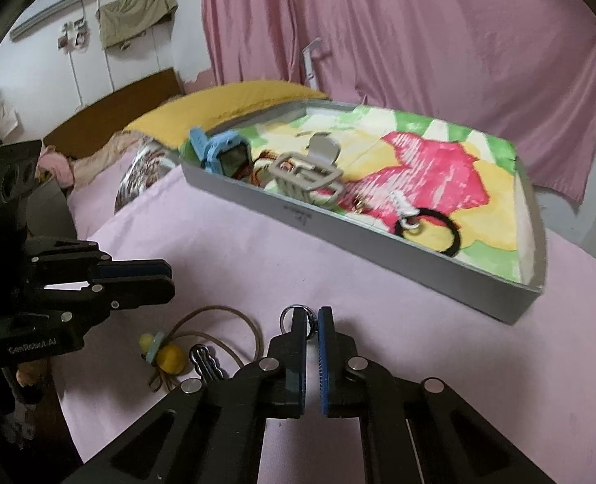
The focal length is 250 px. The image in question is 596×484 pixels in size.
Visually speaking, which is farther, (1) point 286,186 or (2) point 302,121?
(2) point 302,121

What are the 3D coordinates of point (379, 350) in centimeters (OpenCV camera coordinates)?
(4.3, 5.8, 11.9)

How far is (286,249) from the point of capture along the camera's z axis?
0.585 feet

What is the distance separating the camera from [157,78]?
6.154 feet

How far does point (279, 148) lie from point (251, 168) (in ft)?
0.291

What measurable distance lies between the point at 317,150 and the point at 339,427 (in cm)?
19.8

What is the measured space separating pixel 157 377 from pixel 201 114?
0.696m

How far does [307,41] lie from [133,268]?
1.636m

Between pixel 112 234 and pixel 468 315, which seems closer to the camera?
pixel 468 315

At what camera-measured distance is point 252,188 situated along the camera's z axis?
0.614 ft

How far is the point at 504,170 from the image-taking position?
225mm

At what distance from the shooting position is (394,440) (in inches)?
1.53

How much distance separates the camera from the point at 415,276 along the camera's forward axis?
0.474 ft

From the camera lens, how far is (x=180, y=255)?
183 mm

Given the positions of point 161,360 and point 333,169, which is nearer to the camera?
point 161,360

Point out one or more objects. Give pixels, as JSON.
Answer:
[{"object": "metal ring", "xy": [289, 316]}]

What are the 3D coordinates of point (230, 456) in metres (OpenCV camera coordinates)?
(-0.015, 0.045, 0.037)

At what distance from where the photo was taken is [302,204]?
166 mm
